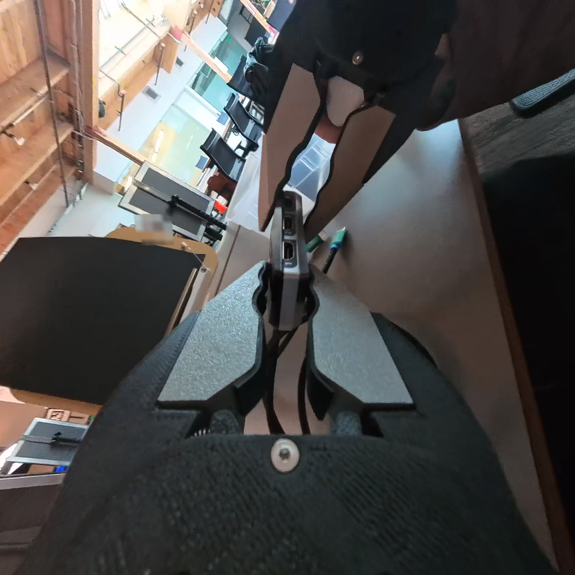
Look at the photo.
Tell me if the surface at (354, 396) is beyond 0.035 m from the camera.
yes
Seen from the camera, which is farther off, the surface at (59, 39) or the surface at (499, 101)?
the surface at (59, 39)
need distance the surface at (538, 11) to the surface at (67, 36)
6.02 m
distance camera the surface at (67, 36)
3.59 m
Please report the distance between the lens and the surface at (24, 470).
1.94 m
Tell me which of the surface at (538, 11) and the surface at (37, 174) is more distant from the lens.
the surface at (37, 174)
